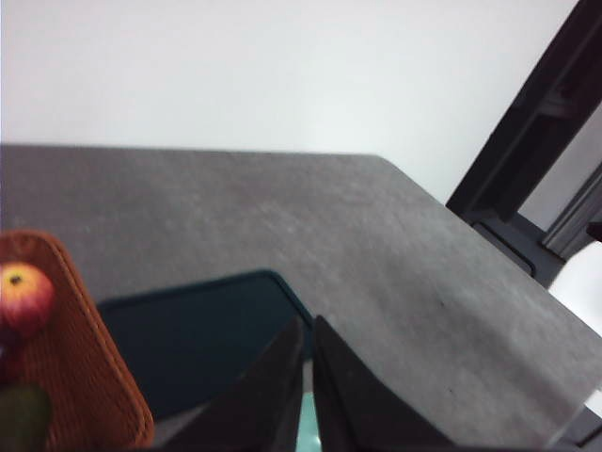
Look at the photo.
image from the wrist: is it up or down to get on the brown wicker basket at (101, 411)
Down
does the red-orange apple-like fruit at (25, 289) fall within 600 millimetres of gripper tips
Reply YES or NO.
YES
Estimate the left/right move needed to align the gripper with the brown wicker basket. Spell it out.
Left one hundred eighty-six millimetres
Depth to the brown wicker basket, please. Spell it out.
Three hundred eighty-four millimetres
